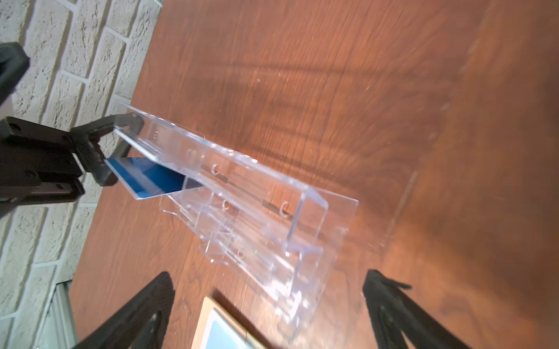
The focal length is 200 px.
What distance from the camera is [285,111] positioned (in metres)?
0.194

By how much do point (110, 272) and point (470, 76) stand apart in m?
0.530

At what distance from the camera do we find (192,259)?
24.0 centimetres

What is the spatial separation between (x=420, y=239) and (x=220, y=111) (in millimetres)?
230

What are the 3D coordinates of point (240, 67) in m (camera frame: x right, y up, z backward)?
(-0.036, 0.118, -0.241)

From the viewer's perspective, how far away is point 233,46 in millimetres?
253

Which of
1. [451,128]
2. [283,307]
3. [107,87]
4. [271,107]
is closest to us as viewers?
[451,128]

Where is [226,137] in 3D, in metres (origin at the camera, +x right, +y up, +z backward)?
(-0.052, 0.038, -0.237)

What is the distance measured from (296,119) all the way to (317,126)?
0.074ft

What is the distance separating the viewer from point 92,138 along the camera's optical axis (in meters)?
0.219

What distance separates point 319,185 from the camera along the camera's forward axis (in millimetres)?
164

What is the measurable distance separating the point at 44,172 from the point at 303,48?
0.274 m

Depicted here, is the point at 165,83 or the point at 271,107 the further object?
the point at 165,83

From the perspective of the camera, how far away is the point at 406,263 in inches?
4.92

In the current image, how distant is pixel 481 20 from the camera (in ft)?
0.397

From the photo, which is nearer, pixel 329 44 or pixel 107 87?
pixel 329 44

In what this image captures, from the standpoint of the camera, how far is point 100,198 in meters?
0.435
